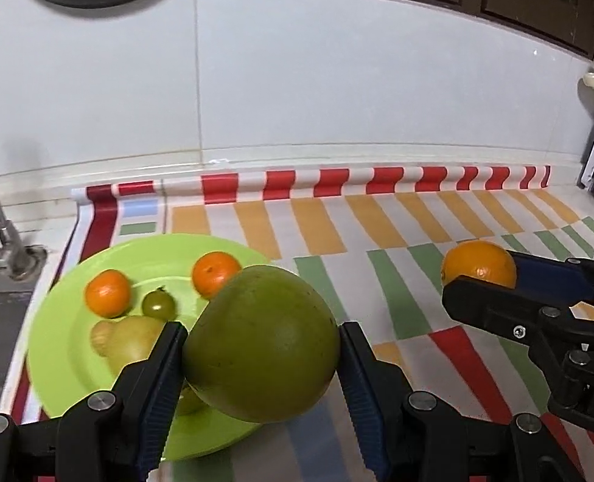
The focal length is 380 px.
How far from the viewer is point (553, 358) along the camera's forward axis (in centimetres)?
9.2

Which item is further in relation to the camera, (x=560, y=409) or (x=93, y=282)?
(x=93, y=282)

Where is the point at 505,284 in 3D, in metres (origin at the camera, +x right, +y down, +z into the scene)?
(0.090, 0.019, 0.143)

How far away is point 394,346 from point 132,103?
0.353m

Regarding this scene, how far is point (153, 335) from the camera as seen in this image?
21.9cm

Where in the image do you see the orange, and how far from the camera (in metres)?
(478,264), 0.144 metres

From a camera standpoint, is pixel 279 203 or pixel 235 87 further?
pixel 279 203

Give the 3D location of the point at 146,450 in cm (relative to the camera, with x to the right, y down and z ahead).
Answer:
(-3.2, 4.6, 6.8)

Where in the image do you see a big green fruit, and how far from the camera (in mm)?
[265, 344], 95 mm

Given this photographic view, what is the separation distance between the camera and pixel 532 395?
9.72 inches

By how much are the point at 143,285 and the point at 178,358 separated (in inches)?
9.01

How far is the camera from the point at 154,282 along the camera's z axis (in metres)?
0.313

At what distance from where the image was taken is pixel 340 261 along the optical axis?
14.50 inches

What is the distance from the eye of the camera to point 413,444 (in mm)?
71

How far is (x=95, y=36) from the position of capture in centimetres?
30.0

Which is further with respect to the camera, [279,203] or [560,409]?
[279,203]

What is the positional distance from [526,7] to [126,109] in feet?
2.063

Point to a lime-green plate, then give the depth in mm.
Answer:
(64, 339), 242 mm

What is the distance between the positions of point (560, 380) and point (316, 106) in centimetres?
38.9

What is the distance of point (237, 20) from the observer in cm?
33.3
